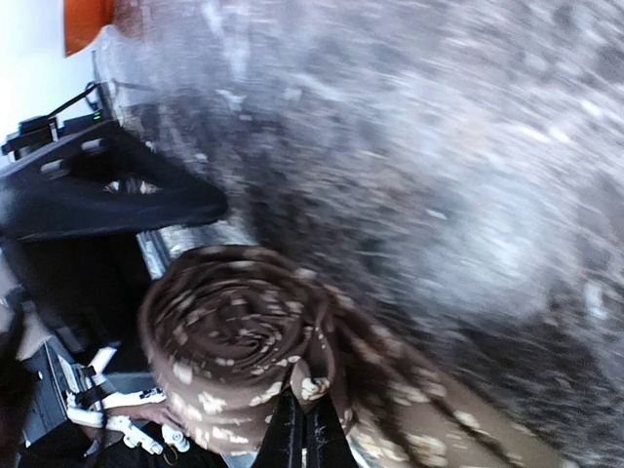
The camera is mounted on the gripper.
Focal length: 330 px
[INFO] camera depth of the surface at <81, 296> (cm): 12.4
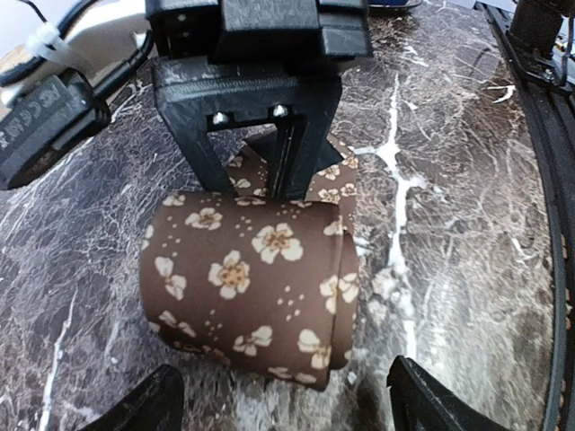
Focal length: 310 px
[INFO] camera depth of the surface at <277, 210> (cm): 8.7
